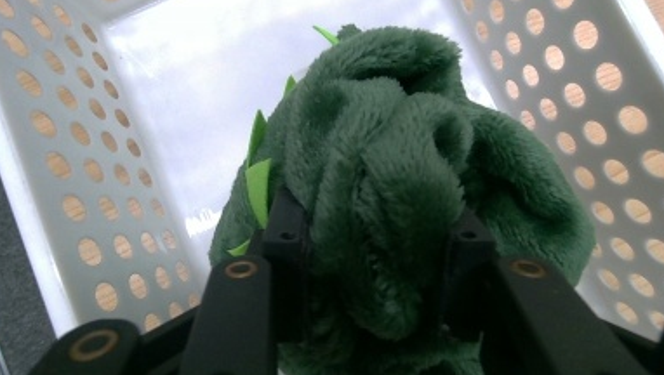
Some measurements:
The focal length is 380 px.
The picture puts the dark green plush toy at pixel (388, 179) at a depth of 7.3 cm.
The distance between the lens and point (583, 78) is 12.0 cm.
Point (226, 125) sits 17.3 cm from the camera.
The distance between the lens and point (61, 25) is 14.4 cm.
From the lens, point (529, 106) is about 15.2 cm away.
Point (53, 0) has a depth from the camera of 14.4 cm.
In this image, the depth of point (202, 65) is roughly 17.5 cm.
